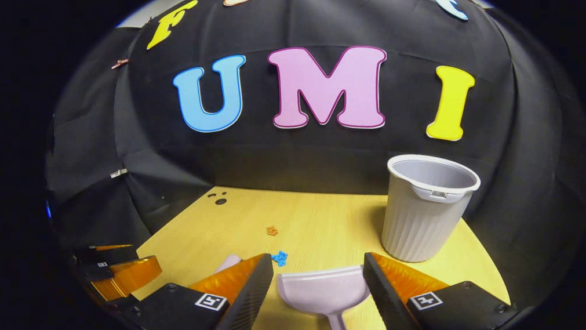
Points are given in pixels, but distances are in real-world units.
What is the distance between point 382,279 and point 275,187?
638mm

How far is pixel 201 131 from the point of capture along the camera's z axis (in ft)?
2.017

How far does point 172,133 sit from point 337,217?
0.707 m

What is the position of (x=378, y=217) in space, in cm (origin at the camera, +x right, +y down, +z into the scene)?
(27.3, 19.2, 52.6)

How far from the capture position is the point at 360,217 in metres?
0.537

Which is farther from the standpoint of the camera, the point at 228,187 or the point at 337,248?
the point at 228,187

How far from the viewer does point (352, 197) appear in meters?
0.658

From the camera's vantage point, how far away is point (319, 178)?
25.47 inches

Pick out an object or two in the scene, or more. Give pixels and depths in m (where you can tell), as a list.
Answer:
- white ribbed garbage bin [425,209]
- blue scrap [279,258]: 0.395 m
- pale pink dustpan [325,294]: 0.274 m
- orange scrap [272,230]: 0.509 m

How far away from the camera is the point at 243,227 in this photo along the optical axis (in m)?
0.528

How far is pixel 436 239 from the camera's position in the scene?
260 mm

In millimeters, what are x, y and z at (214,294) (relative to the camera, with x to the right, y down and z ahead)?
(-45, 75, 68)

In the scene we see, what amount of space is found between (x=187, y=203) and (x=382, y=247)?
72.9cm

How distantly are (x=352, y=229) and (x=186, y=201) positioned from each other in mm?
653

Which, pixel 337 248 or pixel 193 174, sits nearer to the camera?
pixel 337 248

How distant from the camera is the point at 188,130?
603 millimetres

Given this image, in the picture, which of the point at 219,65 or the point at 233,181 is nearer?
the point at 219,65

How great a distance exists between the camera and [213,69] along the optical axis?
0.494 m
